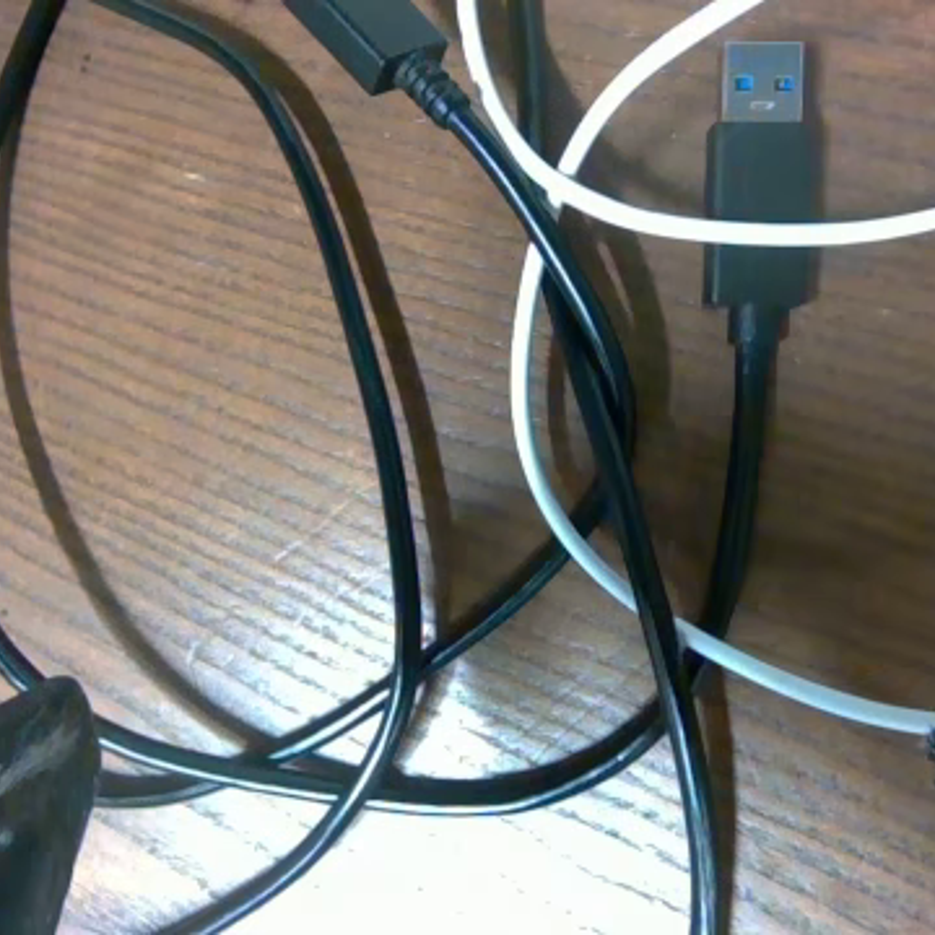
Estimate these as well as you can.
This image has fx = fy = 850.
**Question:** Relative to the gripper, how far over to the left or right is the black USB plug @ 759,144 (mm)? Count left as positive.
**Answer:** -39

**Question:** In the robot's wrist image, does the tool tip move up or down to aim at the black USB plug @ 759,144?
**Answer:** up

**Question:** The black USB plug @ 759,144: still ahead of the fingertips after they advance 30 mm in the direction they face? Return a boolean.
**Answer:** True

